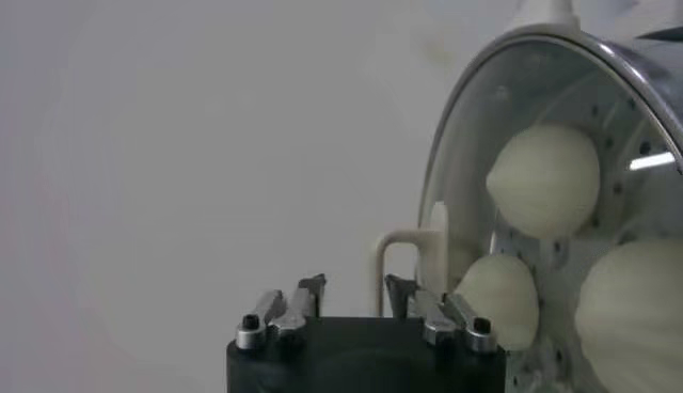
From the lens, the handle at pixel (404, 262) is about 20.6 in away.
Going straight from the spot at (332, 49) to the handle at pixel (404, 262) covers 13.4 in.
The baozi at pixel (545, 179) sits 8.7 in from the camera.
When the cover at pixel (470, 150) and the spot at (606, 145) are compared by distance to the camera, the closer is the spot at (606, 145).
